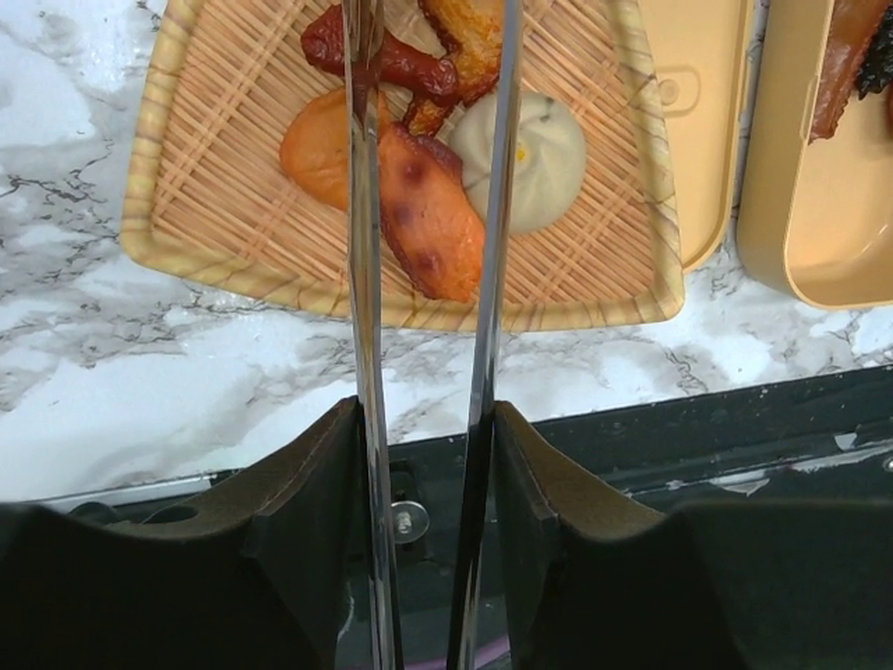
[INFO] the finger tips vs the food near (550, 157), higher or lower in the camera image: lower
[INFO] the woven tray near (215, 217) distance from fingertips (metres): 0.138
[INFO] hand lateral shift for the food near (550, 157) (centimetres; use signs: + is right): +4.6
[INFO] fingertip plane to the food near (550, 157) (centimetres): 11.5
